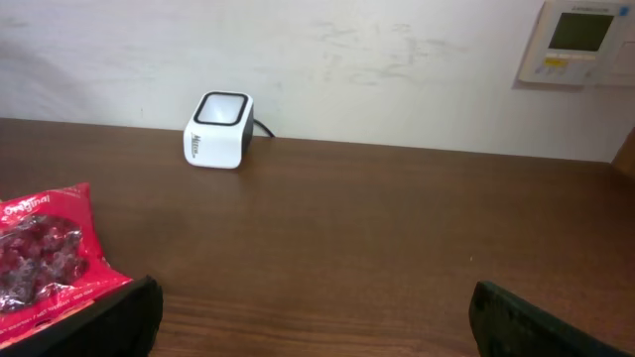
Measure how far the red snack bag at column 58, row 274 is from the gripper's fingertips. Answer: 26.3 cm.
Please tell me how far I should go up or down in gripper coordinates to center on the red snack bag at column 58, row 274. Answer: Down: 10.5 cm.
